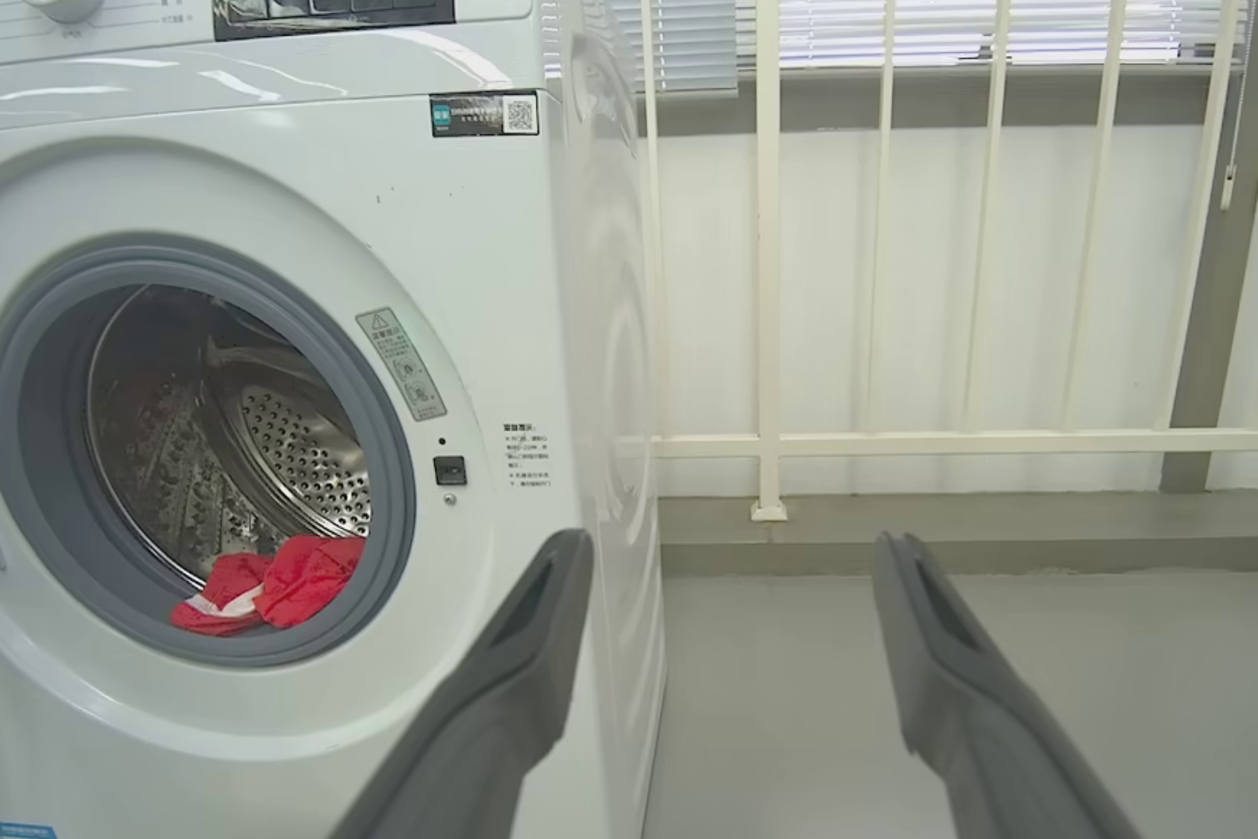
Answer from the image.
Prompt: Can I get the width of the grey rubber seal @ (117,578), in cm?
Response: 33.4 cm

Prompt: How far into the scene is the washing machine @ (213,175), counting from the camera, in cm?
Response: 45.1 cm

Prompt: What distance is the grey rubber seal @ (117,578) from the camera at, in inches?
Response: 22.7 in

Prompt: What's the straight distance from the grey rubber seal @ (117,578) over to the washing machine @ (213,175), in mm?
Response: 349 mm

